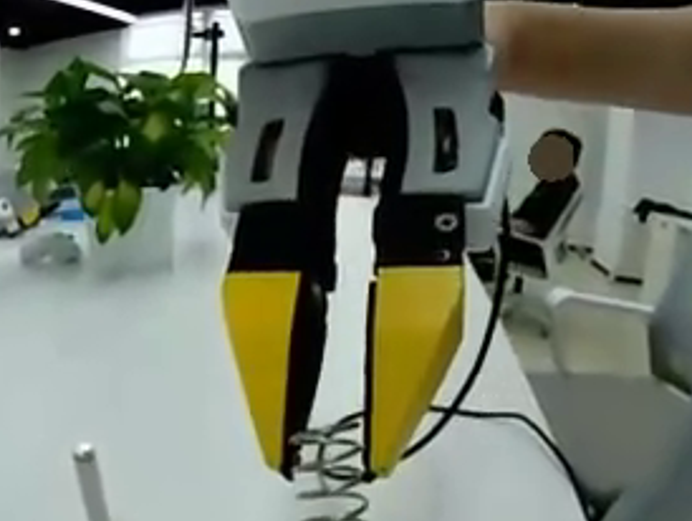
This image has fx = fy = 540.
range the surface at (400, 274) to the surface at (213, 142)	0.729 m.
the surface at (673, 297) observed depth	1.104 m.
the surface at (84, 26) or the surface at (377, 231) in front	The surface at (377, 231).
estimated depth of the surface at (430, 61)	0.159 m.
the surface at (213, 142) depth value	0.791 m.
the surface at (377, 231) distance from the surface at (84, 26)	6.781 m.
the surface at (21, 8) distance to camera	4.829 m.
